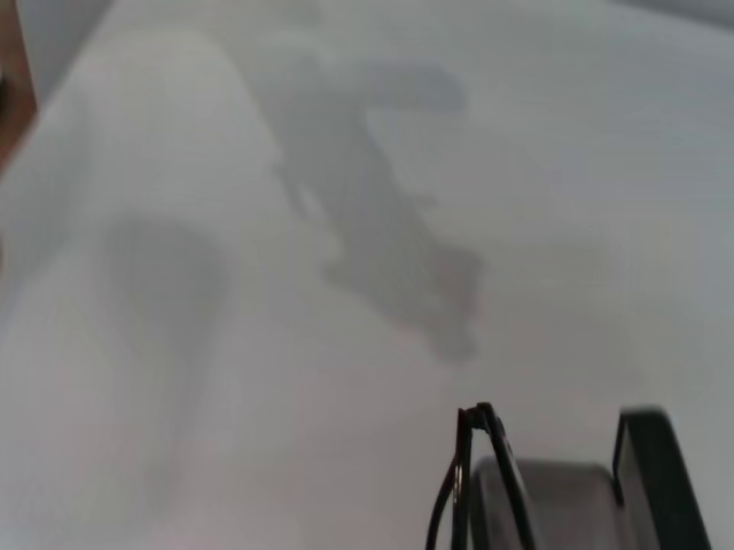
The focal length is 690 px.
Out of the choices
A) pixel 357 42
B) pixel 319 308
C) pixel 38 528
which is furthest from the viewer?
pixel 357 42

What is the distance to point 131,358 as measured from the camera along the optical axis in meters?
0.32

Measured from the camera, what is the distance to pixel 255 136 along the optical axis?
428mm

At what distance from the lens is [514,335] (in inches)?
14.81

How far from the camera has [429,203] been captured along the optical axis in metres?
0.43

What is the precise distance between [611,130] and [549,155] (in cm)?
7.4

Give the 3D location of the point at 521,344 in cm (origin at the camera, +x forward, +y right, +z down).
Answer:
(37.3, 7.9, 3.6)

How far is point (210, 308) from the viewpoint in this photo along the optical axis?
0.34 meters

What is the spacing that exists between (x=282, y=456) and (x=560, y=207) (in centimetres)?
25.2

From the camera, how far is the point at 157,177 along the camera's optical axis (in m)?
0.39

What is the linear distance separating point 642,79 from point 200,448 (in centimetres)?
47.9

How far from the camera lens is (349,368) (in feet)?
1.11

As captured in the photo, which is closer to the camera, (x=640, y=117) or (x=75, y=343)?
(x=75, y=343)

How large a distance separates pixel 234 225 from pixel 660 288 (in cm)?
25.9

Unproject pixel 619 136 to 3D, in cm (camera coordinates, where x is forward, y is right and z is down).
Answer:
(52.5, 18.4, -10.5)

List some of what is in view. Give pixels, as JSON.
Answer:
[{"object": "case", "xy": [648, 480]}]

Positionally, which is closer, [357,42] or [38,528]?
[38,528]

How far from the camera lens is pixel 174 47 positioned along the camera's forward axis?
460mm
